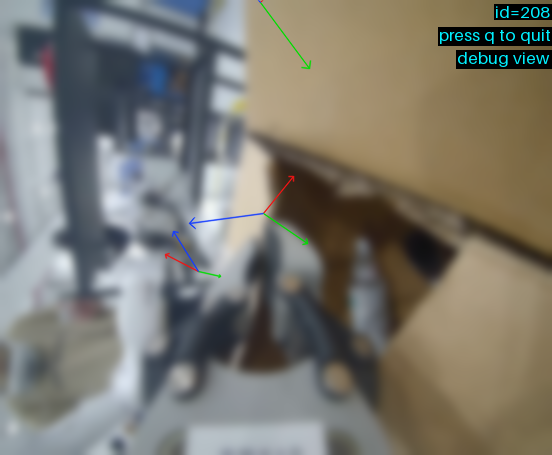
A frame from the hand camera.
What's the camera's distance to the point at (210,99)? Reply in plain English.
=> From the lens, the point at (210,99) is about 0.550 m away.
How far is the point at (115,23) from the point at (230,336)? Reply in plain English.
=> The direct distance between the point at (115,23) and the point at (230,336) works out to 4.096 m.
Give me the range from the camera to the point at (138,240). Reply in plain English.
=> The depth of the point at (138,240) is 0.417 m.
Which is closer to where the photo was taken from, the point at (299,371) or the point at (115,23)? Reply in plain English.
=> Between the point at (299,371) and the point at (115,23), the one more in the foreground is the point at (299,371).
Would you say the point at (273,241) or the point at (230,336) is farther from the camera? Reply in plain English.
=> Ranking the point at (273,241) and the point at (230,336) by depth, the farther comes out as the point at (273,241).
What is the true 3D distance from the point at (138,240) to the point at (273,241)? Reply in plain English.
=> The segment joining the point at (138,240) and the point at (273,241) has a length of 0.410 m.
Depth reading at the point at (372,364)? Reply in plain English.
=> The camera sees the point at (372,364) at a depth of 0.061 m.
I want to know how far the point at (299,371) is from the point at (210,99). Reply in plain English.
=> A straight line from the point at (299,371) to the point at (210,99) would be 0.648 m long.
